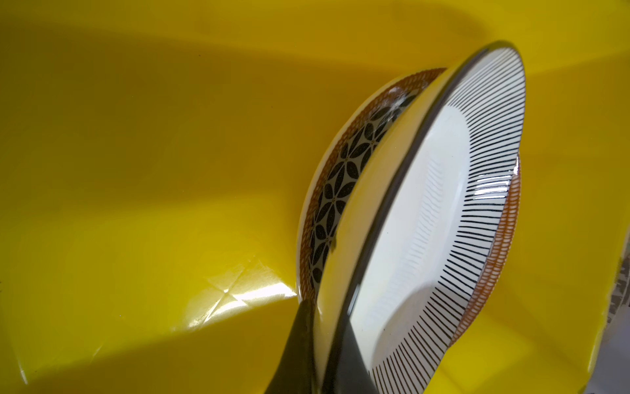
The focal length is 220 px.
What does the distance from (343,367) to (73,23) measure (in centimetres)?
15.3

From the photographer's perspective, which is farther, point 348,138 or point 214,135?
point 214,135

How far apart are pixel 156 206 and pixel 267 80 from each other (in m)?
0.087

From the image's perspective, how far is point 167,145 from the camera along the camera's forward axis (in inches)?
4.41

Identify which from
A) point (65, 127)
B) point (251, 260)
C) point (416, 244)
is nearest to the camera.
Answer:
point (65, 127)

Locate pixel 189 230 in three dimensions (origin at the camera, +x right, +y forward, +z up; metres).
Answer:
(-0.072, 0.123, -0.022)

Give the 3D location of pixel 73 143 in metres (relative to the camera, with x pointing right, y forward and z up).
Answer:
(-0.108, 0.097, 0.019)

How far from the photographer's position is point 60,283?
0.104 metres

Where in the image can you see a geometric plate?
[337, 191]

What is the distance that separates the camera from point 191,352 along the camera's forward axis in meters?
0.135

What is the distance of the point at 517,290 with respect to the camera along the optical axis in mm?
206

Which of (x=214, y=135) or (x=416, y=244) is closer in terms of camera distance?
(x=214, y=135)

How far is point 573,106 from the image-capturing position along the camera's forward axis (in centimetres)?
16.6

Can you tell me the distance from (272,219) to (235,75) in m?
0.080

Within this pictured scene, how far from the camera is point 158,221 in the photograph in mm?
116

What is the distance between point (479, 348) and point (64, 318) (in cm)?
28.8

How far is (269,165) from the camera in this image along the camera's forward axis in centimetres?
13.5

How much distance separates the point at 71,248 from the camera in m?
0.104
